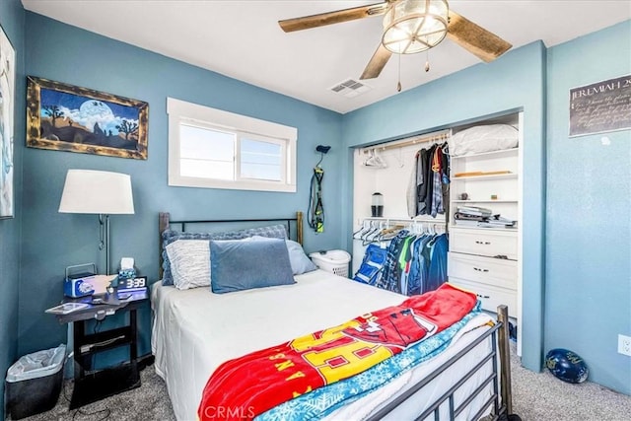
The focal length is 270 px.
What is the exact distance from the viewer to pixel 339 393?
897 mm

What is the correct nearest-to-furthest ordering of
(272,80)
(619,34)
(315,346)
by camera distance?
(315,346)
(619,34)
(272,80)

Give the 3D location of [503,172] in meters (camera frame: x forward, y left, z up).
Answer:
(2.70, -1.85, 0.38)

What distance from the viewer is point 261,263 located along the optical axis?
7.32 ft

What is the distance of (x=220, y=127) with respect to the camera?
9.42ft

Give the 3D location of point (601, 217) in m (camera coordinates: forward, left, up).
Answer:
(2.04, -2.12, -0.05)

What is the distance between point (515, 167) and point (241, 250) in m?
2.81

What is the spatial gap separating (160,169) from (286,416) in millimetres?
2322

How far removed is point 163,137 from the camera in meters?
2.48

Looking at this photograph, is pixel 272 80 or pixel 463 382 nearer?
pixel 463 382

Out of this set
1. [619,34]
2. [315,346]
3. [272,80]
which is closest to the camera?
[315,346]

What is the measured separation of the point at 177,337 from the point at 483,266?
267cm

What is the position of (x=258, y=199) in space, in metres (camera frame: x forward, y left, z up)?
(3.10, 0.64, 0.12)

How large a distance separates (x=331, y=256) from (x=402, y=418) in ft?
7.85

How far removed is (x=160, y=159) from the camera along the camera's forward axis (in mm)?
2461

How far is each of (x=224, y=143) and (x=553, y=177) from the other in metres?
3.04

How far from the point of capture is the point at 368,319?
1.47m

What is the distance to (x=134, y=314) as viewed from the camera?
2027 millimetres

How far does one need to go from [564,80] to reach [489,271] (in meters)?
1.72

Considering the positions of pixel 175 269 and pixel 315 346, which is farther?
pixel 175 269

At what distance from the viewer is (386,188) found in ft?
13.2

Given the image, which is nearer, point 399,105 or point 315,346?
point 315,346

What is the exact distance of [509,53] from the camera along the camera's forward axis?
7.70ft
